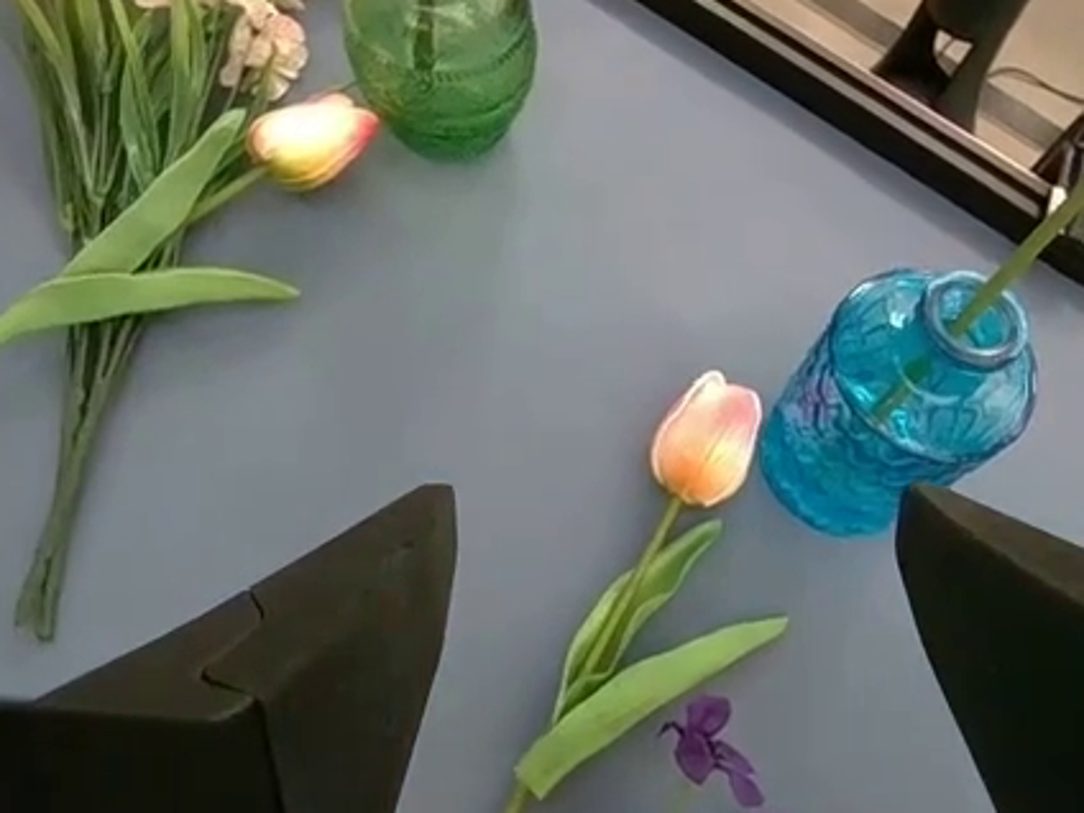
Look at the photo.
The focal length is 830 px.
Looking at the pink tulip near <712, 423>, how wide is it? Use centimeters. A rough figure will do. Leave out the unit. 3
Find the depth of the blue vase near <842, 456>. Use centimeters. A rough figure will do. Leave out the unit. 26
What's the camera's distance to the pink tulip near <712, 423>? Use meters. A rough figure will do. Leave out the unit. 0.28
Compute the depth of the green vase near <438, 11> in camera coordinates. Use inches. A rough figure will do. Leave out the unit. 11
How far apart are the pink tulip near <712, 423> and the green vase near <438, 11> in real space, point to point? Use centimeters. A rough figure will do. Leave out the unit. 17
